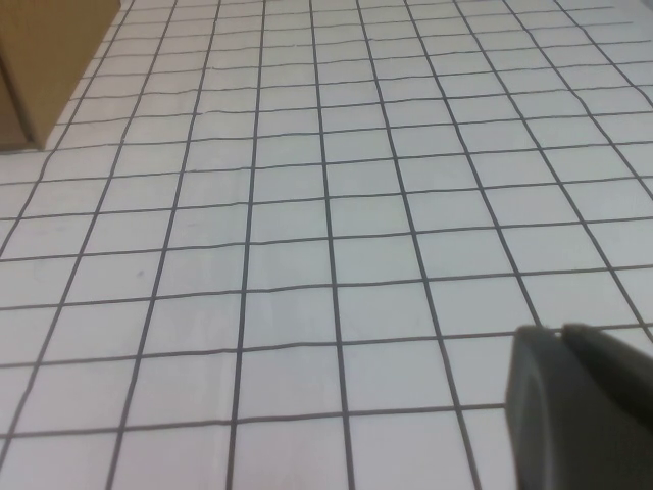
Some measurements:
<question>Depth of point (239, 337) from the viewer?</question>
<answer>~29.6 centimeters</answer>
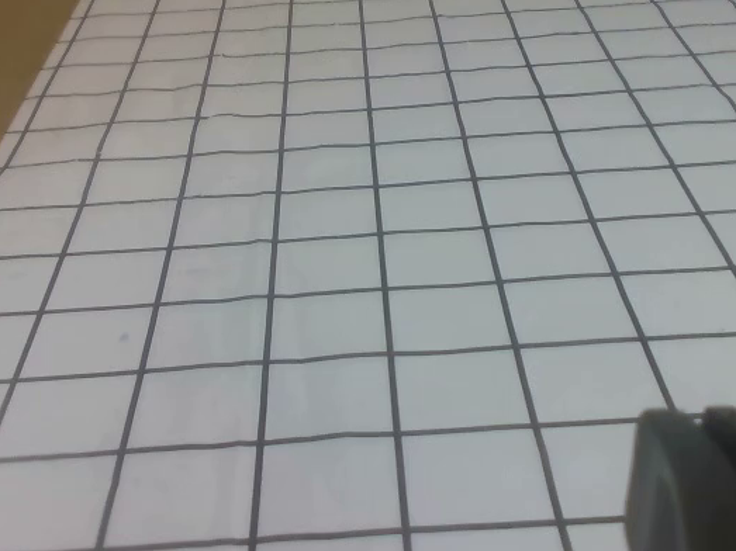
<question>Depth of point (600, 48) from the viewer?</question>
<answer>~50.5 centimeters</answer>
